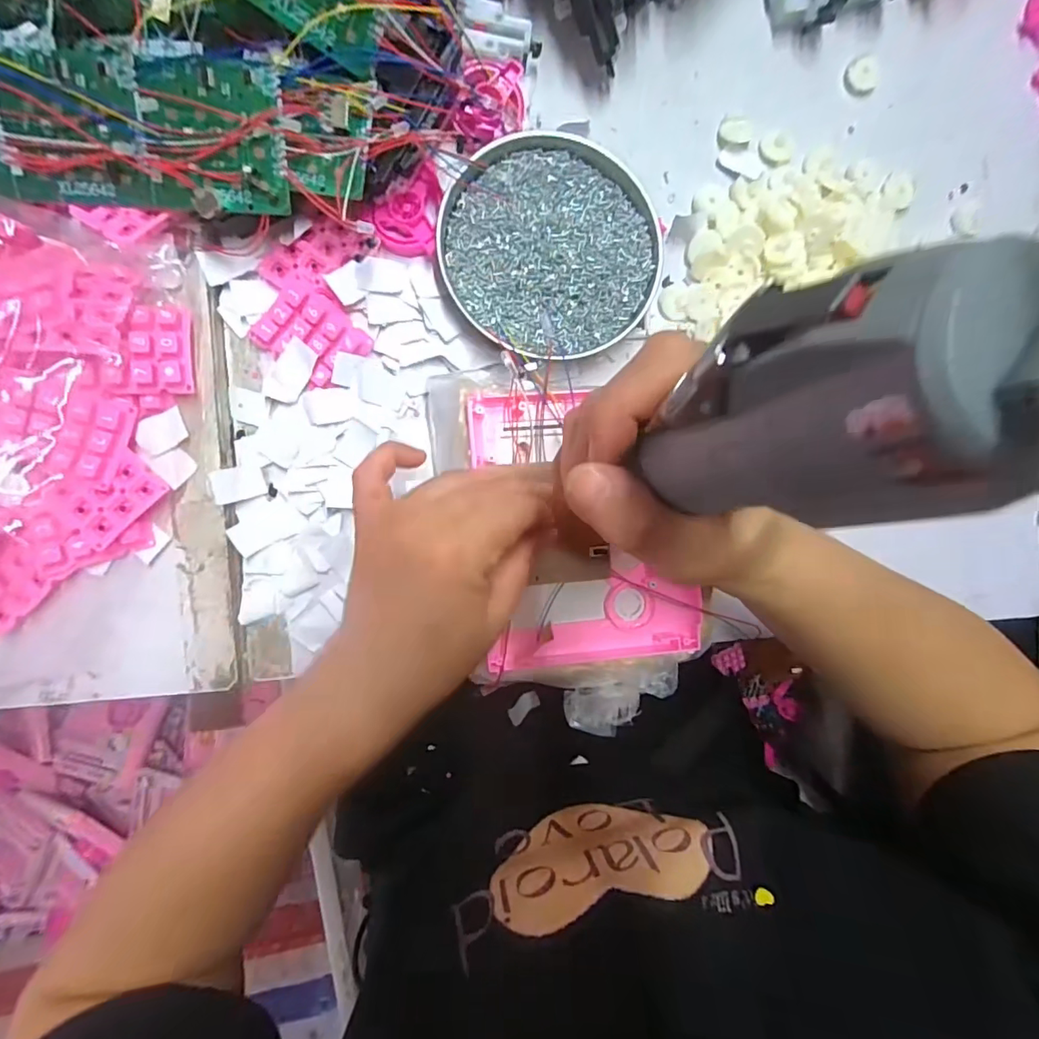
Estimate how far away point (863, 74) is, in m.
0.345
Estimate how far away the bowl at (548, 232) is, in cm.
32.4
